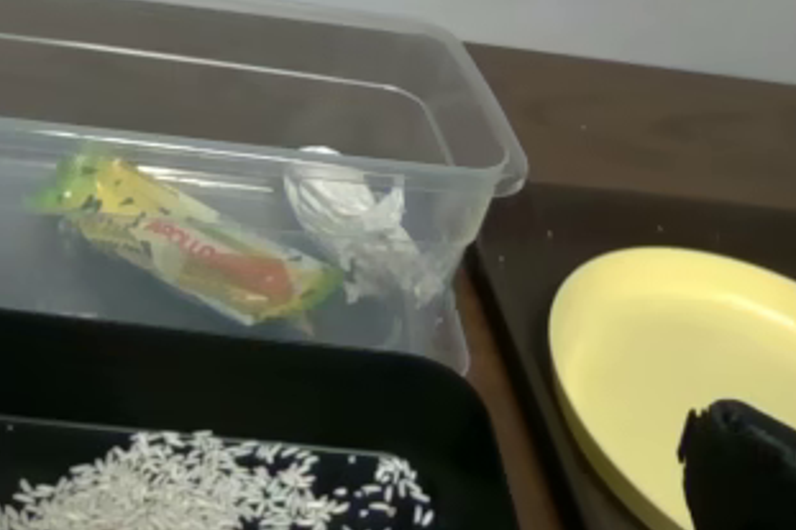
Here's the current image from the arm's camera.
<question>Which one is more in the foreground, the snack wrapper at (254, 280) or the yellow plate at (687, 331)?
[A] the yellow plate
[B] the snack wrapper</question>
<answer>B</answer>
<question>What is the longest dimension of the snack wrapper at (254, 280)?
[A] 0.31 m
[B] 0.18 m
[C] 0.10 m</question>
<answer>C</answer>
